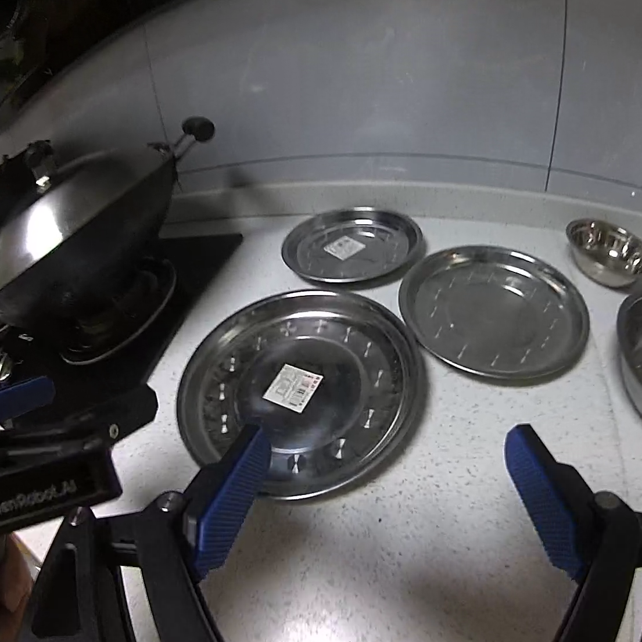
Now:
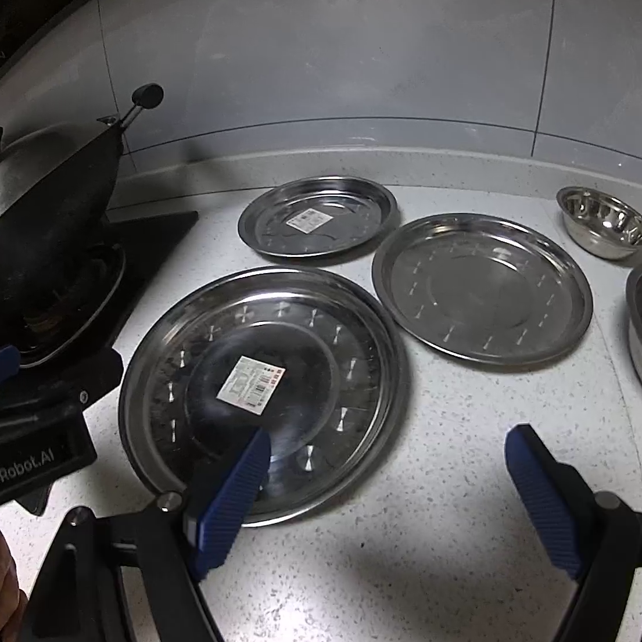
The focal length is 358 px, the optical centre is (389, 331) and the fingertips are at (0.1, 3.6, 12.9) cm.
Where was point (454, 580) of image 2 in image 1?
[453, 553]
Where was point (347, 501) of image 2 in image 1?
[369, 484]
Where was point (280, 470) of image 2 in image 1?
[314, 458]
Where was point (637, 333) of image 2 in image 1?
[624, 353]
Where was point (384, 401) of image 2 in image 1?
[404, 405]
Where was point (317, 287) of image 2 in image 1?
[351, 309]
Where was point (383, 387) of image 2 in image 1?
[404, 394]
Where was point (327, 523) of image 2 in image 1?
[352, 501]
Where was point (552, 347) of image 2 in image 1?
[550, 364]
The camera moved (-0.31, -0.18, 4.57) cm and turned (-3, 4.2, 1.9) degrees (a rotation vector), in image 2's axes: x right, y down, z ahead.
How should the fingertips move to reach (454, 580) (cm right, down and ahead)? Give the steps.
Same point in image 1: (453, 553)
Lens distortion: too large to triangulate
Estimated depth: about 13.8 cm
Right of the camera: about 3.1 cm
Down from the camera: about 11.9 cm
From the fingertips = (right, down, depth) - fingertips = (3.1, 11.9, 13.8) - (0.1, 3.6, 12.9) = (3.0, 8.3, 0.9) cm
Between the fingers? no
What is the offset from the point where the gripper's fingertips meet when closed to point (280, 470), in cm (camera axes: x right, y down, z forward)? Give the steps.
Same point in image 1: (314, 458)
Lens distortion: too large to triangulate
Estimated depth: about 17.2 cm
Right of the camera: about -5.7 cm
Down from the camera: about 7.3 cm
From the fingertips = (right, down, depth) - fingertips = (-5.7, 7.3, 17.2) - (0.1, 3.6, 12.9) = (-5.8, 3.7, 4.3) cm
Between the fingers? no
